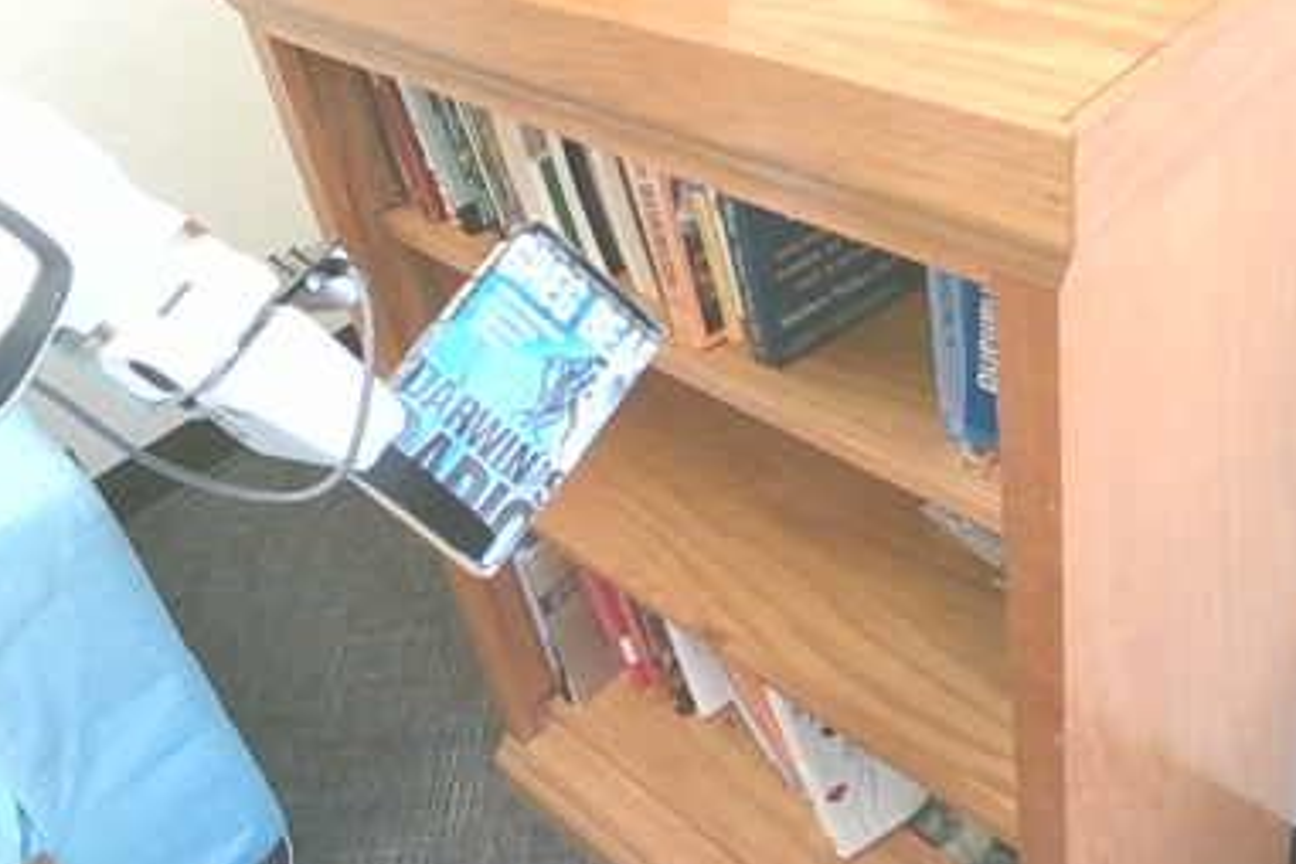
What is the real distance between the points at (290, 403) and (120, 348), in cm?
8.7
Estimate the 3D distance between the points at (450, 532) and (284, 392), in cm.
15.1
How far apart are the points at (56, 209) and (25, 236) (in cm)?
2.6
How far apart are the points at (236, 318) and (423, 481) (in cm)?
14.8
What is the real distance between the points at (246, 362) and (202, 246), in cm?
7.7
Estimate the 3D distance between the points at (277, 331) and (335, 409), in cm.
4.3
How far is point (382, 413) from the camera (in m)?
0.61
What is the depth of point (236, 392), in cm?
58.4
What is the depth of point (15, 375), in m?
0.56
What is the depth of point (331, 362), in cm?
60.0
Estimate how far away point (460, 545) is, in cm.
70.9
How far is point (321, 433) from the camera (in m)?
0.59
